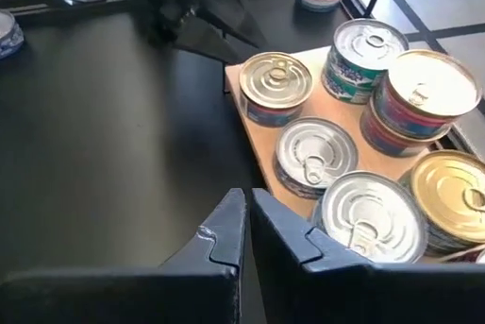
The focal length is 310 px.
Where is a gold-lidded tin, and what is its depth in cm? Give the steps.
Location: (275, 77)
Opposite edges: (276, 52), (276, 126)
Apparent span = 126 − 52 = 74 px
True span ≈ 9.3 cm
Depth = focal length × true span ÷ apparent span = 310 × 9.3 ÷ 74 = 39.0 cm
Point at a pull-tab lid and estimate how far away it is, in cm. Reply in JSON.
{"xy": [370, 43], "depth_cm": 35.8}
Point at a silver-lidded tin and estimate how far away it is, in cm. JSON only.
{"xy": [368, 214], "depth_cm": 25.6}
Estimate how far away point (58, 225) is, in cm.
35.7
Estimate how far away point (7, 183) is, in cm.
38.4
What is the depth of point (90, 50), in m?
0.504
